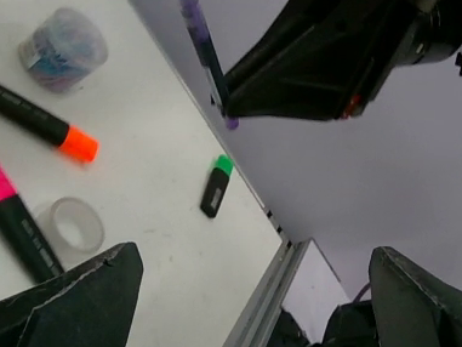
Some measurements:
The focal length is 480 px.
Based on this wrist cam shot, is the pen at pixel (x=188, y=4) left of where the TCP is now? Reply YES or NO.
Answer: YES
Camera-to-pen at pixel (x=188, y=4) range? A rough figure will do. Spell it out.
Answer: Twenty centimetres
